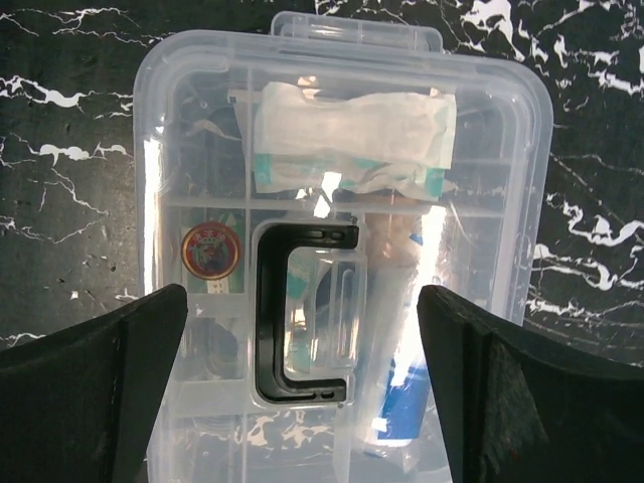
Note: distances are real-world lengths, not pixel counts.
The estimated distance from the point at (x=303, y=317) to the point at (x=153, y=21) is 216 millimeters.
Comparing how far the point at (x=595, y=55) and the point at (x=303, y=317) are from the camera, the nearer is the point at (x=303, y=317).
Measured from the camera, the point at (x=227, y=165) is 152 millimeters away.
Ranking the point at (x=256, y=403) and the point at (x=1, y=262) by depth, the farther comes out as the point at (x=1, y=262).
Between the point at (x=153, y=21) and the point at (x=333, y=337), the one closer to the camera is the point at (x=333, y=337).
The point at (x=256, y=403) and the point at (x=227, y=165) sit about 101 millimeters from each other.
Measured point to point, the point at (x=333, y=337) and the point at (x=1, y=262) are 240 millimeters apart.
